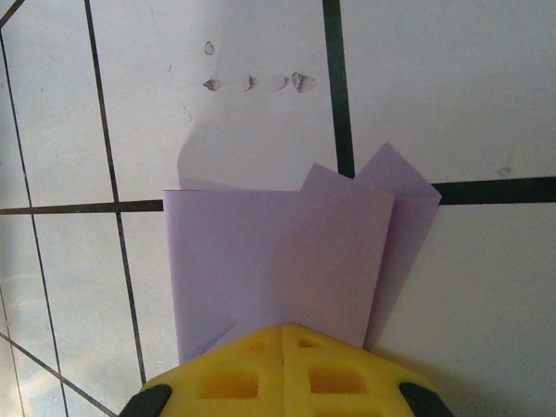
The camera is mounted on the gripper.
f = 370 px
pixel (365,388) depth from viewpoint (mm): 65
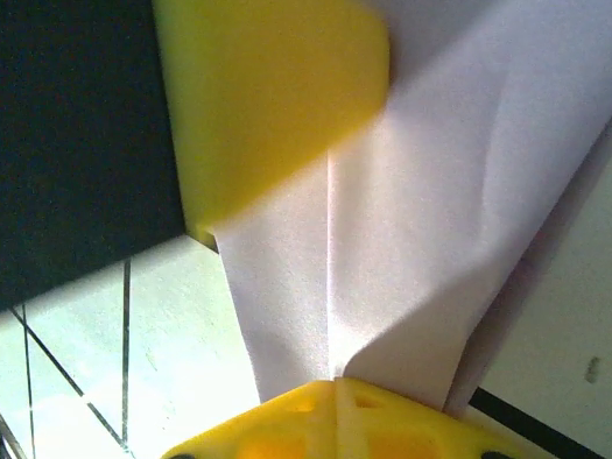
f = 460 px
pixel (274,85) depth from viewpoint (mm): 54
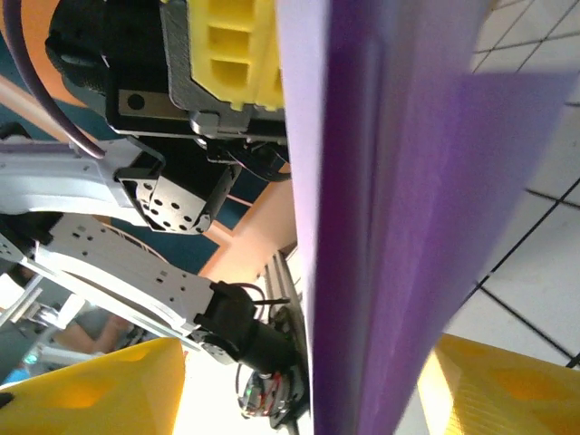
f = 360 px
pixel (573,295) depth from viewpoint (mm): 256
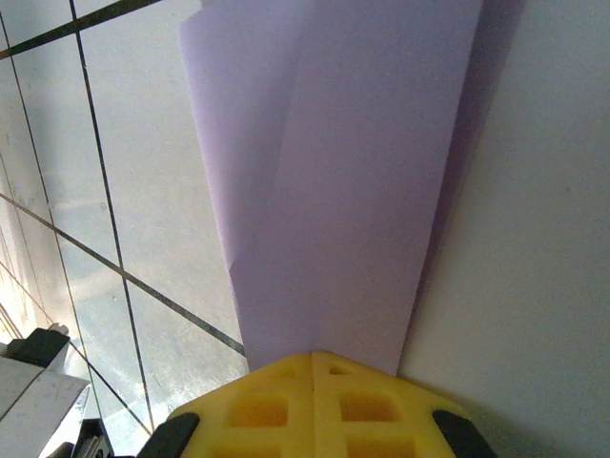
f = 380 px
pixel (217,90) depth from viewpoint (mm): 92
